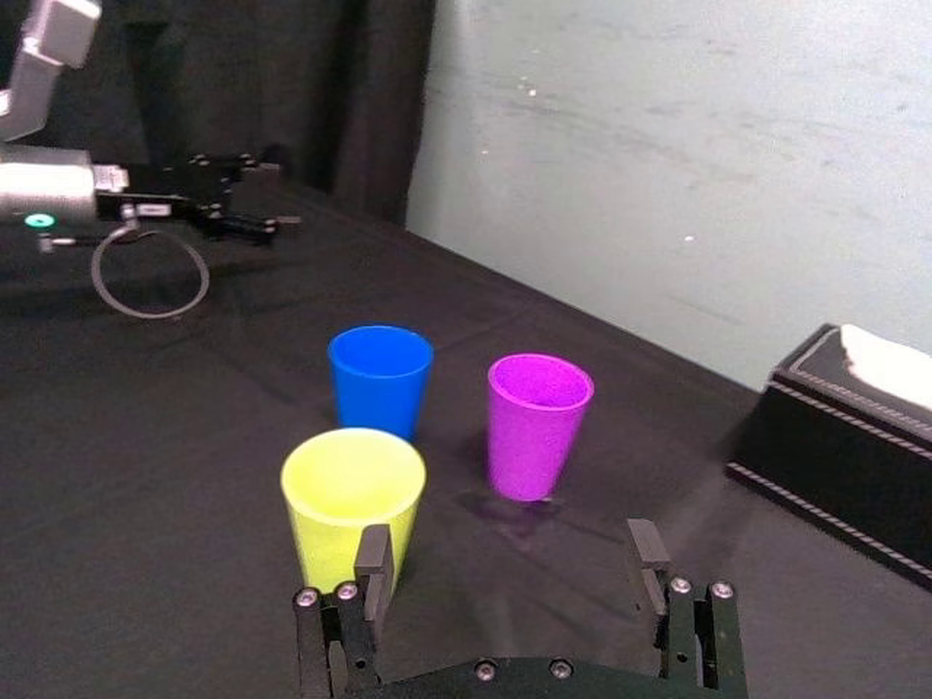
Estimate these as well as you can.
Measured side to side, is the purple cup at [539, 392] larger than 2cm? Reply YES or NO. YES
